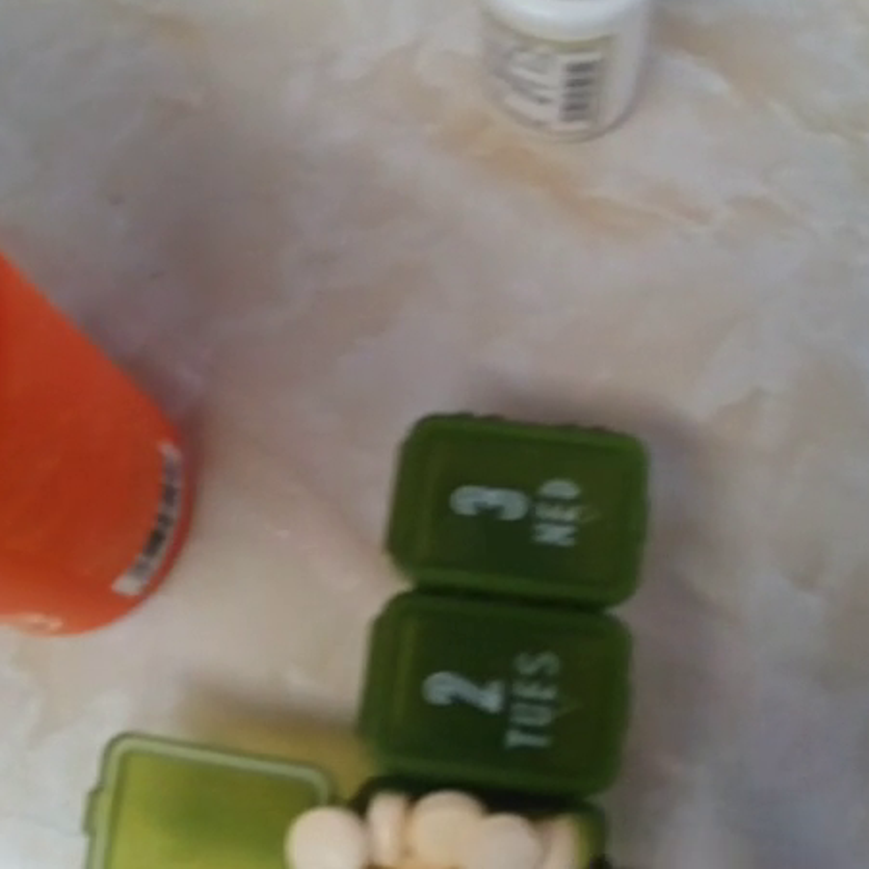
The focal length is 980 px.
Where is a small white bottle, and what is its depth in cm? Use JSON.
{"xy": [569, 6], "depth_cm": 16.8}
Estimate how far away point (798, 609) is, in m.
0.174
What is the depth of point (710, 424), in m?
0.186
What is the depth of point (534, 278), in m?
0.198
